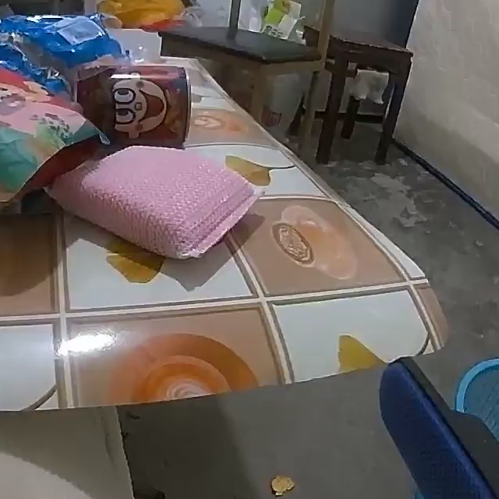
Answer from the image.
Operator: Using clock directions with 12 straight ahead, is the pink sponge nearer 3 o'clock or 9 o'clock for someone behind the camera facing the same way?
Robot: 9 o'clock
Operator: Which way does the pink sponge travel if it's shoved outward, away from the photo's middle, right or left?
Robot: left
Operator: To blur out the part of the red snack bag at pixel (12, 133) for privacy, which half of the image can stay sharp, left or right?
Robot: right
